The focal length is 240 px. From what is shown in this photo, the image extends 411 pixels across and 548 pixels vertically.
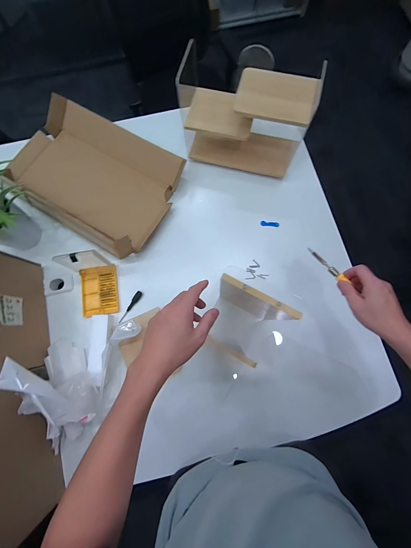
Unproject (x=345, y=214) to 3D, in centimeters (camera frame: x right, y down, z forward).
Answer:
(95.3, -40.7, 165.1)

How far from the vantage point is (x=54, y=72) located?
1.77 m

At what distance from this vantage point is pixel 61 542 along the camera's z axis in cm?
25.7

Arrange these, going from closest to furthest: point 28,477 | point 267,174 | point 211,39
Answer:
point 28,477 → point 267,174 → point 211,39

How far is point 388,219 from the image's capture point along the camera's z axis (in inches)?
57.24

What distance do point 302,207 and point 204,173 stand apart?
13.97 inches

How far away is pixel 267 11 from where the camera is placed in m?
1.78

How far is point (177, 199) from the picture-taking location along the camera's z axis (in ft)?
2.78

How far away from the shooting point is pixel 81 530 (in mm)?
258

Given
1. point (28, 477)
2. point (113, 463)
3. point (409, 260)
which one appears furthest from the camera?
point (409, 260)

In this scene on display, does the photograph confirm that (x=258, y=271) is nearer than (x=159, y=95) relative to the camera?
Yes

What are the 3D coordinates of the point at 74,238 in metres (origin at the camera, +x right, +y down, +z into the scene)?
(-0.453, -0.122, 0.836)

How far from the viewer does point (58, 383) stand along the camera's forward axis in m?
0.62

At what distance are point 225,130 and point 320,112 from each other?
1.48 m

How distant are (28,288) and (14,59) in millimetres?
1998

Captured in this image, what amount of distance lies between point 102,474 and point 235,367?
1.598 ft

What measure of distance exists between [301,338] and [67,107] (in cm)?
113.7

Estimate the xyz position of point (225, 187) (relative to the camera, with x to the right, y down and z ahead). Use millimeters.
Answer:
(69, -297, 836)

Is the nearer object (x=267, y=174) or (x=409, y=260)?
(x=267, y=174)

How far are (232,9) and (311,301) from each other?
7.626ft

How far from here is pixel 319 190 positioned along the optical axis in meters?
0.82

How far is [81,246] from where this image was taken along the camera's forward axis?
836mm
